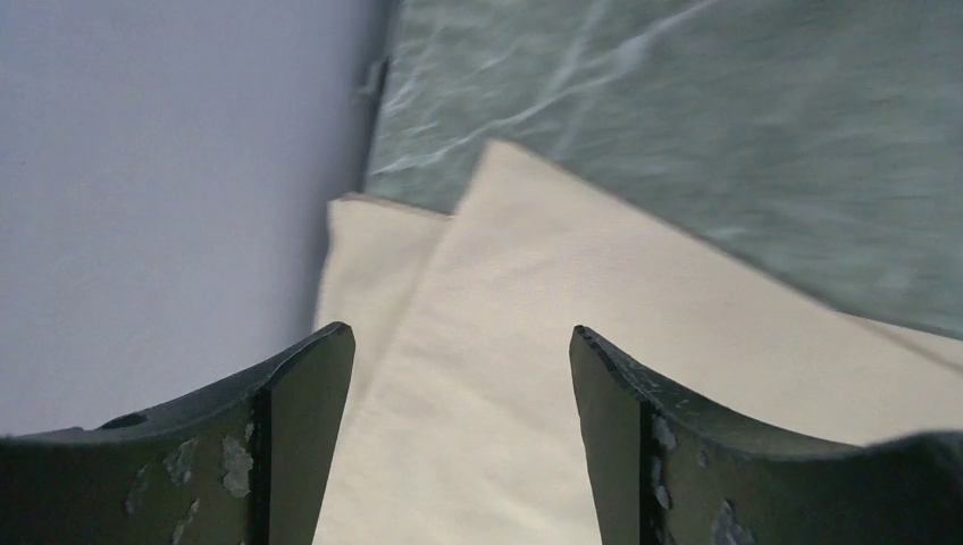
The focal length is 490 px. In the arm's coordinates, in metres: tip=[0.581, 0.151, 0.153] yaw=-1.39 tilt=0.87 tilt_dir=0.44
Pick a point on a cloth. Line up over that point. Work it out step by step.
Cloth: at (459, 466)
Spot straight below the gripper: (541, 294)
Error right in the picture ≈ -0.051 m
Error up in the picture ≈ -0.110 m
Picture right, in the arm's axes = (cos(yaw), sin(yaw)) = (cos(-1.39), sin(-1.39)) = (0.180, -0.984)
Picture up, in the arm's axes = (-sin(yaw), cos(yaw)) = (0.984, 0.180)
Move = error right * picture right + error up * picture up = -0.051 * (0.180, -0.984) + (-0.110) * (0.984, 0.180) = (-0.117, 0.030) m
Goal = tip + move = (0.581, 0.151) + (-0.117, 0.030) = (0.464, 0.181) m
Length of the move = sqrt((-0.117)^2 + 0.030^2) = 0.121 m
Lined up to begin with (within 0.02 m)? 0.121 >= 0.02, so no
